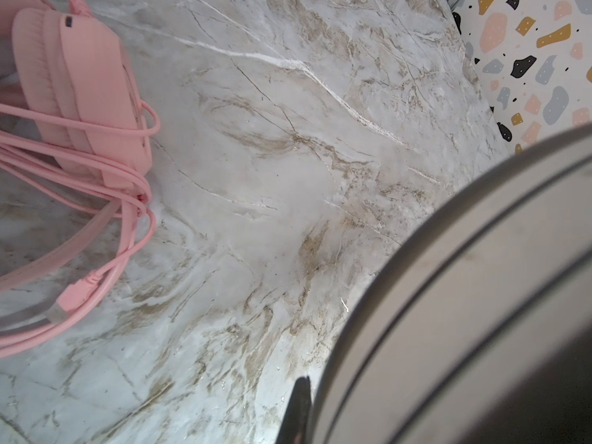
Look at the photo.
Query: For this image, determine the depth of point (333, 302).
Result: Looking through the camera, point (333, 302) is about 30.0 cm away.
Query: For this image, determine the depth of point (281, 209).
Result: Looking through the camera, point (281, 209) is about 30.5 cm away.
Query: For this image, determine the depth of point (229, 56).
Result: Looking through the camera, point (229, 56) is about 32.9 cm away.
